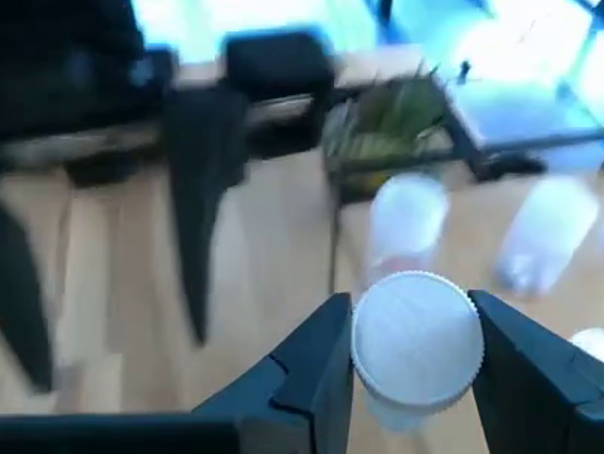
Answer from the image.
So how far away from us is the spot at (327, 70) in this picture? A rough figure will do.

8 inches.

camera to the spot at (263, 188) distance pls
A rough figure will do.

20 inches.

Under 100 inches from the camera, the spot at (576, 100)?

Yep.

What depth does the camera see the spot at (337, 387) at? A rough figure will do.

3 inches.

Is the spot at (469, 75) in front of the spot at (260, 386), as seen from the camera?

Nope.

